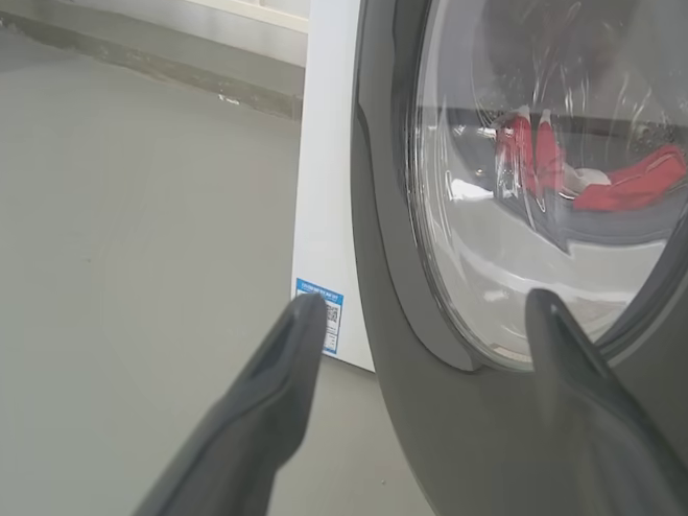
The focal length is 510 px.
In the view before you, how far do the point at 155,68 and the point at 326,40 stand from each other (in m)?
1.148

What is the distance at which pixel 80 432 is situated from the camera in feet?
2.084

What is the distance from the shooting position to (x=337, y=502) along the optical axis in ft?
1.901

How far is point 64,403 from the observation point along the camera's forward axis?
2.187 feet

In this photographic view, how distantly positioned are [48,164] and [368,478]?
944 millimetres

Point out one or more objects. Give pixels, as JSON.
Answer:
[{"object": "clothes", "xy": [624, 178]}]

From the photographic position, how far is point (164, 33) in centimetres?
150.7

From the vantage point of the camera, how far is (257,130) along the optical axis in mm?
1326

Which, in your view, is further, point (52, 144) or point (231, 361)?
point (52, 144)

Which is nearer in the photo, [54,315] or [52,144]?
[54,315]

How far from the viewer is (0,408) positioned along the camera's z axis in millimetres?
653

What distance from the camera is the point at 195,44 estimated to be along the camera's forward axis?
4.823 feet

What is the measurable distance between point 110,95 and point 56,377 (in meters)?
1.008

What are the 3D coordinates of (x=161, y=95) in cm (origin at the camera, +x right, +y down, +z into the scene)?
(-49.5, -44.5, 143.5)

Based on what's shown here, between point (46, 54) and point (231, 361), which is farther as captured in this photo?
point (46, 54)

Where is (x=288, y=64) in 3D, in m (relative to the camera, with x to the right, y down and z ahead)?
(-0.156, -0.549, 1.434)

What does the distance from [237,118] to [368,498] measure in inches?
41.55

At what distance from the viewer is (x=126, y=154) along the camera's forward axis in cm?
118.5
